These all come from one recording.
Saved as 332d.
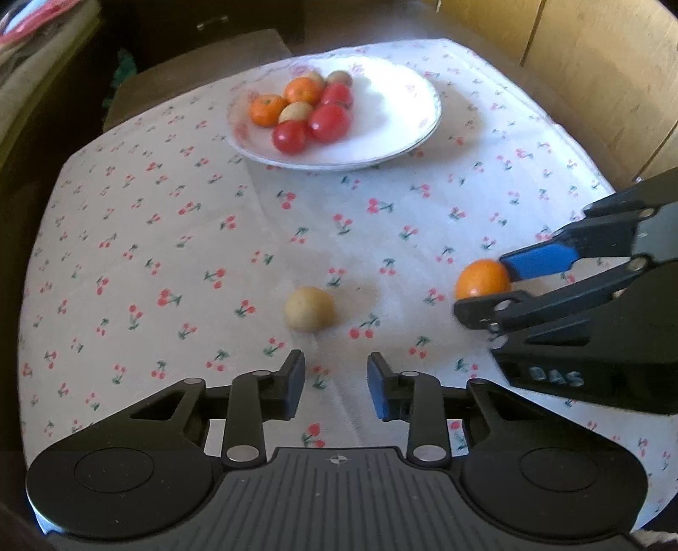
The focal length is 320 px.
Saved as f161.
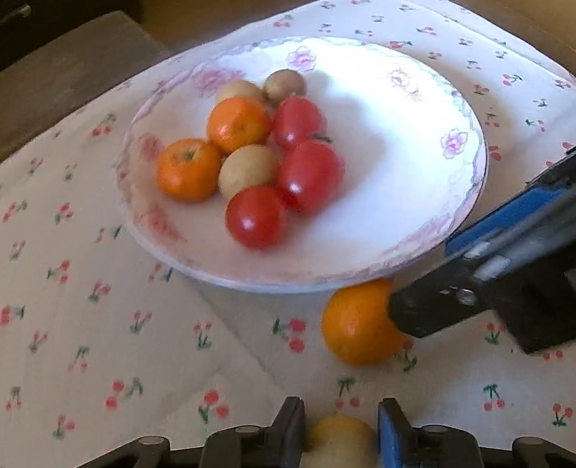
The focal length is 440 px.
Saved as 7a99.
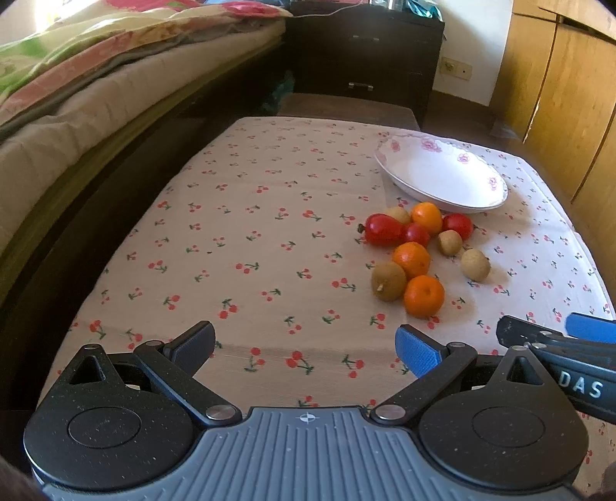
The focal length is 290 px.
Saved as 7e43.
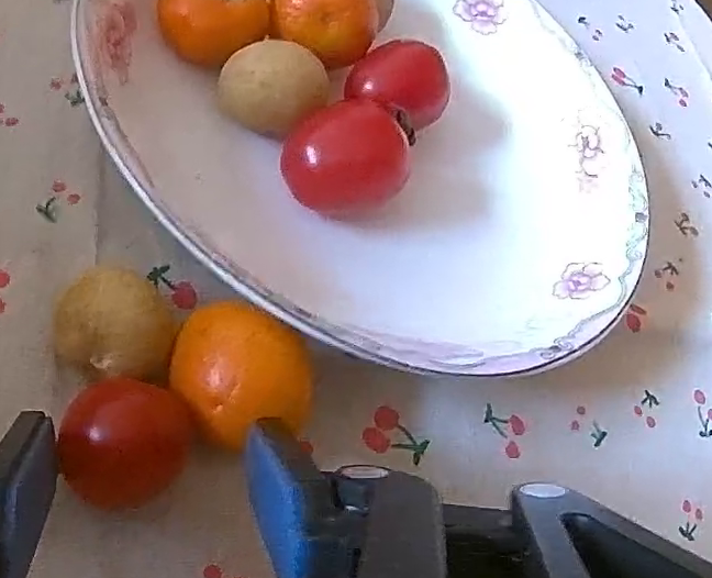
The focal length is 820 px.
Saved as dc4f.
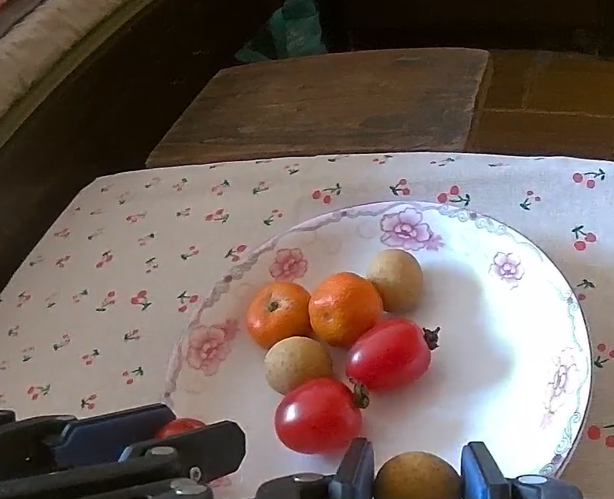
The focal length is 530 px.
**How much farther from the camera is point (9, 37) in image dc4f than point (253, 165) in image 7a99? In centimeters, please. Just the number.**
7.2

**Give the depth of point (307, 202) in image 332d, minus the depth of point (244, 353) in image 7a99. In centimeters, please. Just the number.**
3.5

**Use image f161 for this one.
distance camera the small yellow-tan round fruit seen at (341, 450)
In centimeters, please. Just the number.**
12.8

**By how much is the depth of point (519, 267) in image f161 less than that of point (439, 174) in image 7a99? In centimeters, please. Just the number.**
29.2

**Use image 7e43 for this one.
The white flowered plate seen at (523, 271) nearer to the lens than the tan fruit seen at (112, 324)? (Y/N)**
N.

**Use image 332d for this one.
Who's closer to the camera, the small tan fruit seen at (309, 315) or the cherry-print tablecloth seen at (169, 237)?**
small tan fruit

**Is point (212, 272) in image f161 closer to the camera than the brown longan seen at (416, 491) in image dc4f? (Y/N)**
N.

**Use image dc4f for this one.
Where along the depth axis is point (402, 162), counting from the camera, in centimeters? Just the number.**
33.3

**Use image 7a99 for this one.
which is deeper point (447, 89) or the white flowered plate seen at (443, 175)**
point (447, 89)

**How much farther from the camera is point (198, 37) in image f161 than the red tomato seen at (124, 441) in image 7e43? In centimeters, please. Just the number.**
66.6

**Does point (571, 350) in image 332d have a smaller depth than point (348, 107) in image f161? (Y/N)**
Y.

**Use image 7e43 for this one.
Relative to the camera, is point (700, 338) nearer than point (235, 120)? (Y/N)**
N.

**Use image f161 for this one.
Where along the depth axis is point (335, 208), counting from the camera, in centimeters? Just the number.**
21.6

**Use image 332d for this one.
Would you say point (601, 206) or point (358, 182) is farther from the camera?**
point (358, 182)

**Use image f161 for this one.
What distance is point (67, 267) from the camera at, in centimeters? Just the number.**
21.5

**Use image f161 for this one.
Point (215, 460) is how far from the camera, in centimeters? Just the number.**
8.3

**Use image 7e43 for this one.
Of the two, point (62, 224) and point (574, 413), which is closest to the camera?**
point (62, 224)

